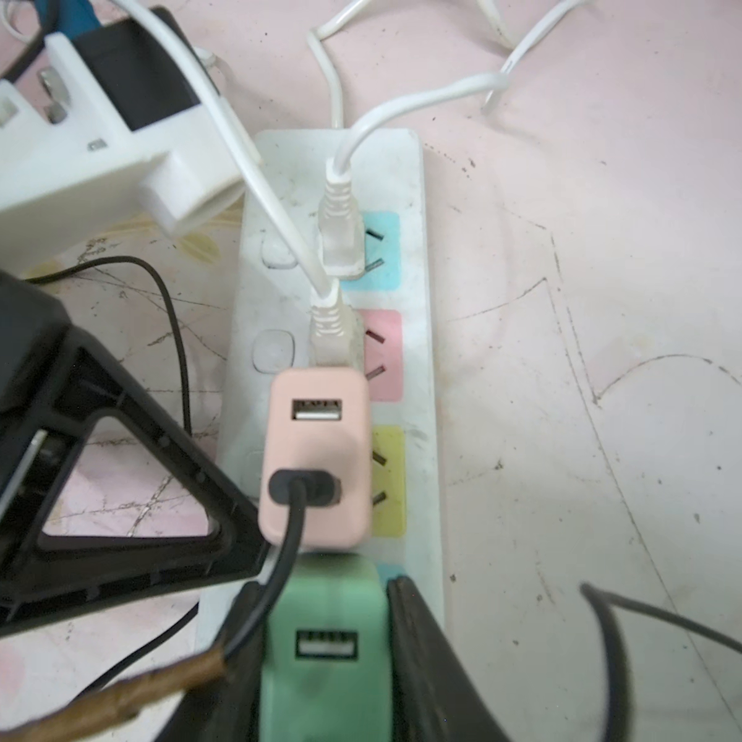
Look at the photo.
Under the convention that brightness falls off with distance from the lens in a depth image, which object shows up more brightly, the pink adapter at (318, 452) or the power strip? the pink adapter
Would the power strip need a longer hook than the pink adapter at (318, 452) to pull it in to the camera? yes
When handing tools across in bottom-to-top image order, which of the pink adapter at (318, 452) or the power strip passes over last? the power strip
